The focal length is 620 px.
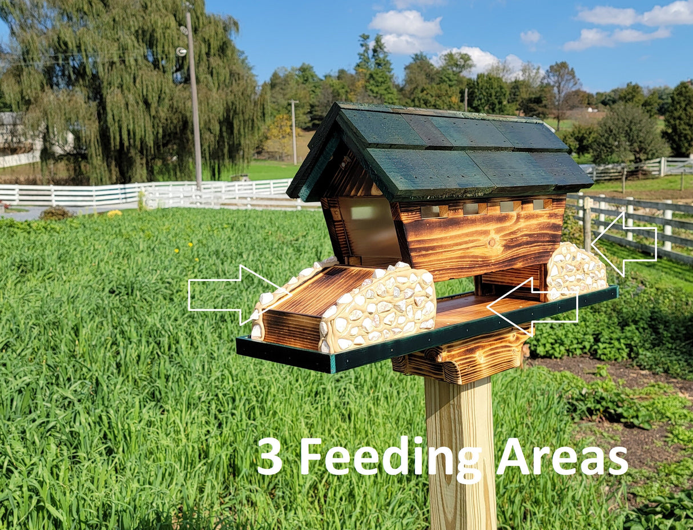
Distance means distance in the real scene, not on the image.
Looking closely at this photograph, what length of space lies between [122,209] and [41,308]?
67.1 feet

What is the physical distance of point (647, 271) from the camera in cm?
1059

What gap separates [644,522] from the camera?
3518mm

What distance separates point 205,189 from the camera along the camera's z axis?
30.1m

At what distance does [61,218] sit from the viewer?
18688 millimetres

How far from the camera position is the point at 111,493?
281 cm

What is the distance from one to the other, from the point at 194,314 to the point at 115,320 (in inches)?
26.6

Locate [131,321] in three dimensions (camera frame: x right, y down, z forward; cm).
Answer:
(-183, 48, 528)

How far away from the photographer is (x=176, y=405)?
3.87 m

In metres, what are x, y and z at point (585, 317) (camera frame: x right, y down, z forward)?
(3.02, 0.66, 7.86)

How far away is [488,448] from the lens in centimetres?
179

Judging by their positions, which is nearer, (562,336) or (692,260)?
(562,336)

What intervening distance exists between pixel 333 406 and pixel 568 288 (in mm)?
2289

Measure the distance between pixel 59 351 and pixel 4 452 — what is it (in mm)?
1600

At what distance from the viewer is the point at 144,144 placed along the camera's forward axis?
28.0 metres

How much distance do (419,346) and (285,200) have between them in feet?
84.0

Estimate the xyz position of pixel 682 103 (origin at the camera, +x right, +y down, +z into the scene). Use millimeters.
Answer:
(20074, -9671, 37125)

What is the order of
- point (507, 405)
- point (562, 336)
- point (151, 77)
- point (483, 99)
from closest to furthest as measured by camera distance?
point (507, 405)
point (562, 336)
point (151, 77)
point (483, 99)

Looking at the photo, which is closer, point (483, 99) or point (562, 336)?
point (562, 336)

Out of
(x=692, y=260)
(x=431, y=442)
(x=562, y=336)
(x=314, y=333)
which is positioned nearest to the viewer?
(x=314, y=333)

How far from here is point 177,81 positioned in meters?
29.9

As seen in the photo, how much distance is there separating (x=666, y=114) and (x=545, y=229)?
43982 mm

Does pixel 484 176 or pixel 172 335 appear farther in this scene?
pixel 172 335
